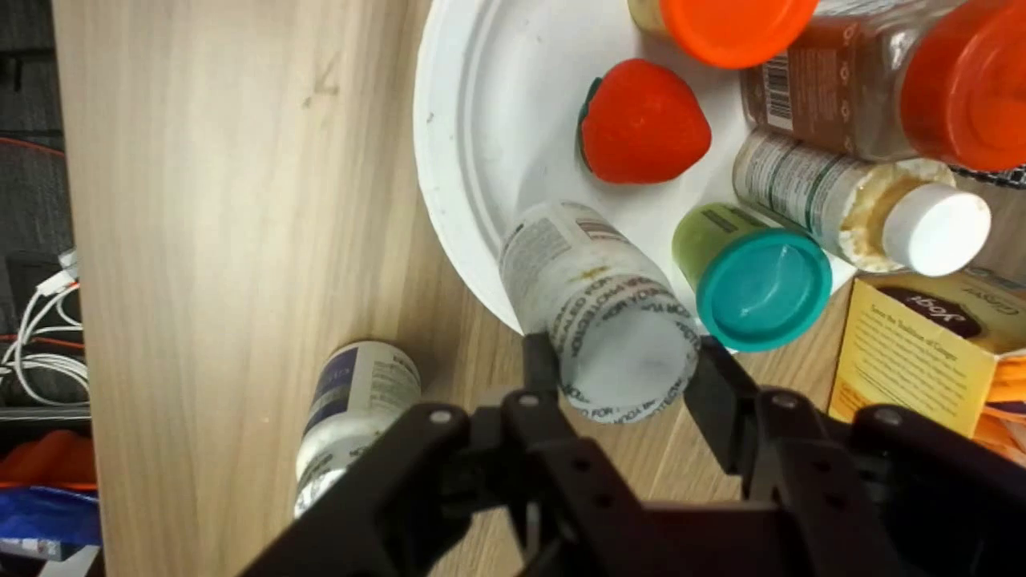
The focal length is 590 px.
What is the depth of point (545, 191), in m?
0.251
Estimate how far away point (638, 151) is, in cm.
20.6
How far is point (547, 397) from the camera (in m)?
0.128
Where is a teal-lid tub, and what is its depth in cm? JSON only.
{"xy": [761, 284], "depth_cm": 22.9}
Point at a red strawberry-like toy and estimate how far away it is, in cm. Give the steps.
Location: (645, 125)
Edge pixels: (610, 70), (666, 181)
Apparent size = sqrt((666 - 610)^2 + (181 - 70)^2) = 124 px
True size: about 4.4 cm
Depth = focal length * true size / apparent size = 590 * 4.4 / 124 = 20.9 cm
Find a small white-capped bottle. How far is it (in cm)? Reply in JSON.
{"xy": [834, 192], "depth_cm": 19.5}
